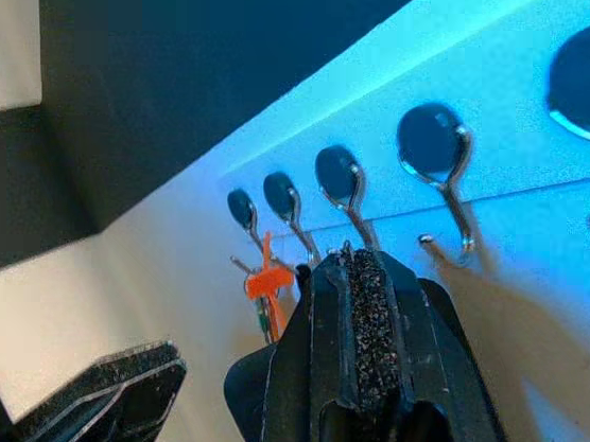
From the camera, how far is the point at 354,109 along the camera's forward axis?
13.0cm

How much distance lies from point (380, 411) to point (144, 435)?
0.102 metres

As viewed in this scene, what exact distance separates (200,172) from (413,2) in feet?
0.561

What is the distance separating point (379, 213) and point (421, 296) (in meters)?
0.054

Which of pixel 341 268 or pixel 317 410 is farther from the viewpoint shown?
pixel 341 268

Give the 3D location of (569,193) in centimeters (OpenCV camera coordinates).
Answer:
(5.7, -0.6, 8.6)

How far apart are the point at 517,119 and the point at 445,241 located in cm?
3.9

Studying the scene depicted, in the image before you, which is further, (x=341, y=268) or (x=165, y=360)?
(x=165, y=360)

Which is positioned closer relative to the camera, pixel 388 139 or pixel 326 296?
pixel 326 296

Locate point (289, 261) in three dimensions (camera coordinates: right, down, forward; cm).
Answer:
(-0.3, 1.8, 19.2)

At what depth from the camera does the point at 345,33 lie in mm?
126

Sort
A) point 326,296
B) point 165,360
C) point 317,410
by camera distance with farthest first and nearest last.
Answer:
point 165,360 → point 326,296 → point 317,410

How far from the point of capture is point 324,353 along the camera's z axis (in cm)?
7.4

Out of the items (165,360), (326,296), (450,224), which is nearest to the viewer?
(326,296)

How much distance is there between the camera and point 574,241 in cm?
8.9

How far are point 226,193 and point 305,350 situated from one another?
0.532 feet

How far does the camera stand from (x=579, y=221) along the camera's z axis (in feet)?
0.284

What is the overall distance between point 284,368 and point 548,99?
0.073 meters

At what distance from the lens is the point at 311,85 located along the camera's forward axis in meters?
0.145

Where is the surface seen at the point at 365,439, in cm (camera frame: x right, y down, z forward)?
(1.1, 3.4, 6.8)

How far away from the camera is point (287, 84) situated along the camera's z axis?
15.7 cm

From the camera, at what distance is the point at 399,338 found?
0.075 meters

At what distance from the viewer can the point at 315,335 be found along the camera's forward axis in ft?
0.253
